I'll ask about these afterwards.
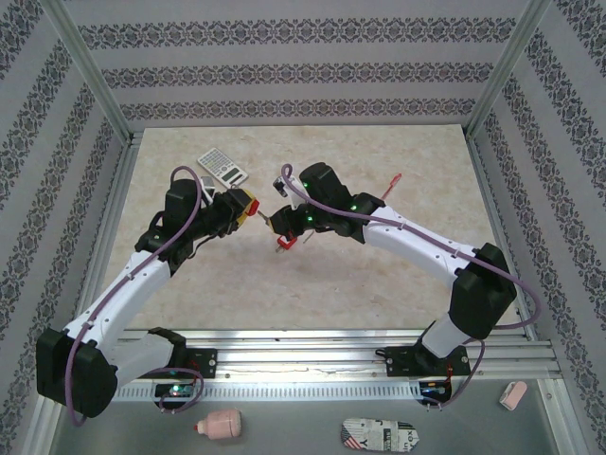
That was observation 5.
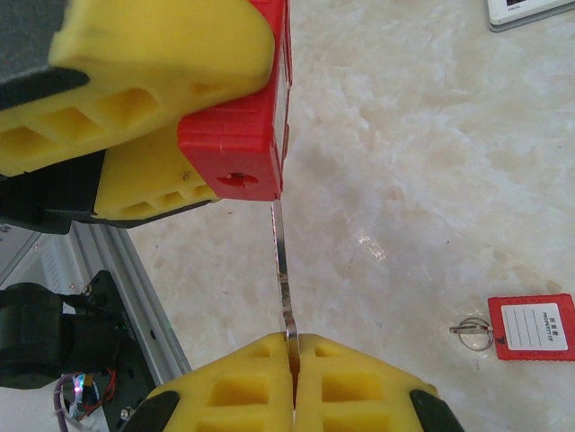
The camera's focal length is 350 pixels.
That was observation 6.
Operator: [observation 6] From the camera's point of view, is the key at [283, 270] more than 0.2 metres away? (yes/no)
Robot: no
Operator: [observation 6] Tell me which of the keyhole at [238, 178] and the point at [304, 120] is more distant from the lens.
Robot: The point at [304, 120].
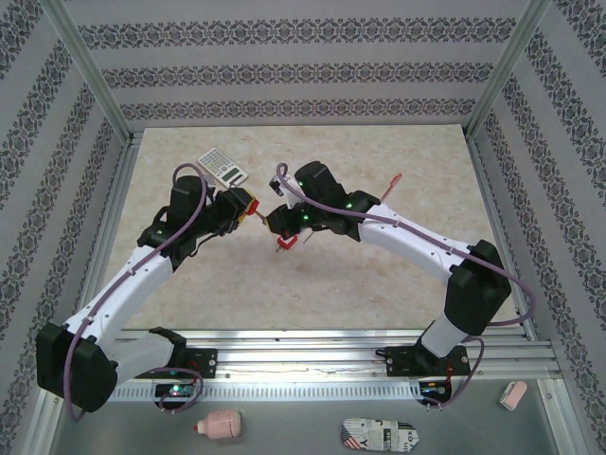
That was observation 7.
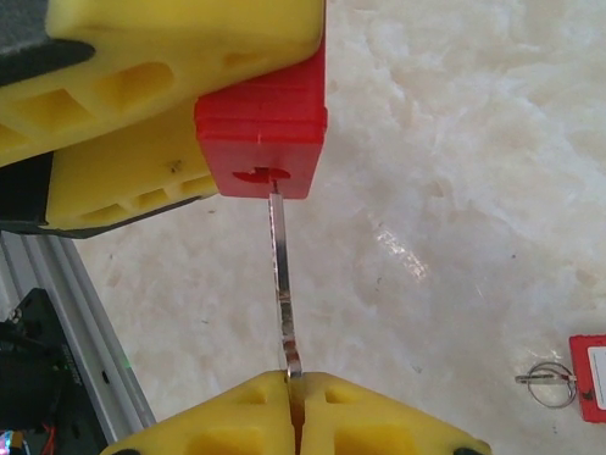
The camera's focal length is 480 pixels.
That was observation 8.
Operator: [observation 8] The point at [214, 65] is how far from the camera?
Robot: About 0.066 metres.
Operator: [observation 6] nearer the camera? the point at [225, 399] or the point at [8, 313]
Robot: That's the point at [225, 399].
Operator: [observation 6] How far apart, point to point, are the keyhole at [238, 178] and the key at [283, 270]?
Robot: About 0.027 metres.
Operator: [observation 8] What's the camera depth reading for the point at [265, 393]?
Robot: It's 0.082 metres away.
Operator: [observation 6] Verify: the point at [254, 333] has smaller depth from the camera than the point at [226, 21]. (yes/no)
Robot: no
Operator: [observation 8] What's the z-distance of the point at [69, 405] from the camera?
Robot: It's about 0.392 metres away.
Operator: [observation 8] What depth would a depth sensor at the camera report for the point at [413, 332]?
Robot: Roughly 0.287 metres.
